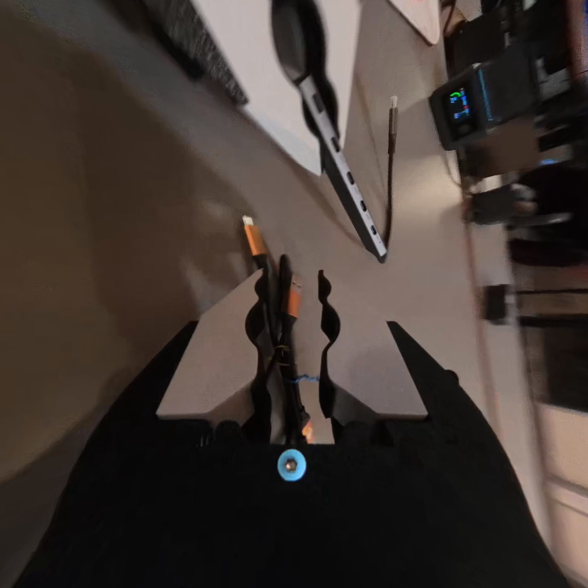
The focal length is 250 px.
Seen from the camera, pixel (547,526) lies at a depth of 2.830 metres.
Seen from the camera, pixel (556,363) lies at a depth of 2.930 metres.
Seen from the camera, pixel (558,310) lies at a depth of 2.894 metres.
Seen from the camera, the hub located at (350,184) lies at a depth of 0.148 metres.
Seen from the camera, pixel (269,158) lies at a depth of 0.178 metres.
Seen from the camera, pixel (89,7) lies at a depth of 0.121 metres.
